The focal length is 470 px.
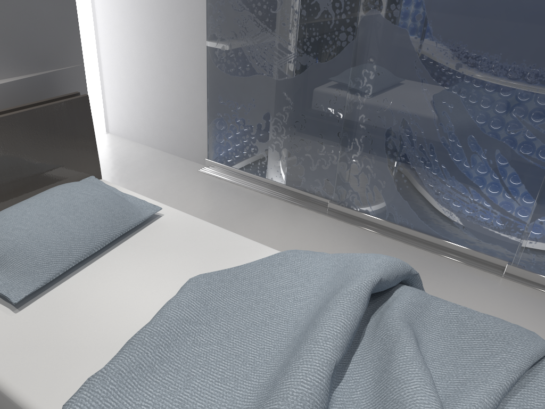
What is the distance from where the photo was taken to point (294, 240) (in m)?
2.71

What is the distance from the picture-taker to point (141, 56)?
345cm

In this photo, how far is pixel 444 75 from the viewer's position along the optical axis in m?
2.34

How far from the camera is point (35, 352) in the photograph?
4.41 ft

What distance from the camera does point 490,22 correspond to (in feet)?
7.03

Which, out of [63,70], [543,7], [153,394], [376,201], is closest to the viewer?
[153,394]

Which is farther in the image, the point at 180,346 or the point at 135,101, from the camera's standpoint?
the point at 135,101

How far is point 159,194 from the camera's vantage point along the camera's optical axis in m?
3.10

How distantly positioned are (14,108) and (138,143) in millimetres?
1875

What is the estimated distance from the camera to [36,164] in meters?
2.05

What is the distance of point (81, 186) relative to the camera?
75.1 inches

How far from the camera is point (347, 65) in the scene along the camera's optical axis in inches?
103

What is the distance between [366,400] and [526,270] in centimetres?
166

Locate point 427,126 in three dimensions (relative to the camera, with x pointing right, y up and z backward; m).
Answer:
(0.81, 0.41, -2.48)

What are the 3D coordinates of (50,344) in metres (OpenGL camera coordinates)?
(-0.65, -0.41, -1.38)

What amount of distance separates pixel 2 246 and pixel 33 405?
1.97 feet

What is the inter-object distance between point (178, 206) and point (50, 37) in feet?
3.92

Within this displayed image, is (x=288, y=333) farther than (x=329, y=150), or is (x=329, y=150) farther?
(x=329, y=150)

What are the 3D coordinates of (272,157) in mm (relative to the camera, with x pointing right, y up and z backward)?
(2, 309, -3133)

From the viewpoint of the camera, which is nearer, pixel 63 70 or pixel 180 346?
pixel 180 346

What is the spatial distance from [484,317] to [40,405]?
130 cm

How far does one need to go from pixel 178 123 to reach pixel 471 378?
2.78m

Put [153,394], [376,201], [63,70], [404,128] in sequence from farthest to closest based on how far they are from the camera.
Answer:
1. [376,201]
2. [404,128]
3. [63,70]
4. [153,394]
